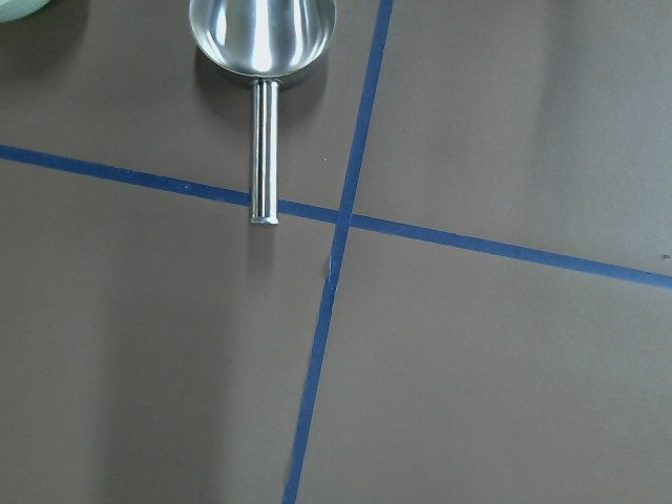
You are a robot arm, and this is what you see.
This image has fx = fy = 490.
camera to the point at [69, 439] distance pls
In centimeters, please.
34.9 centimeters
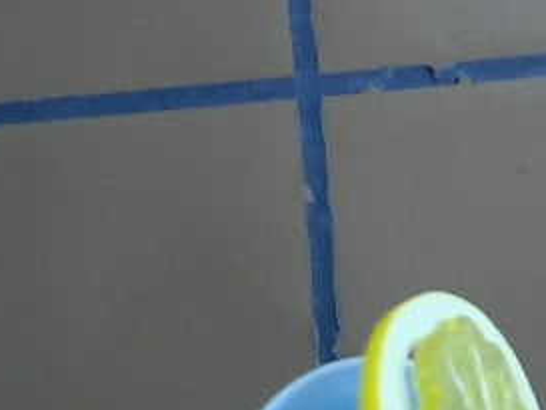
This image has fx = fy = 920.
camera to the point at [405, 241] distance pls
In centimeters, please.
33.5 centimeters
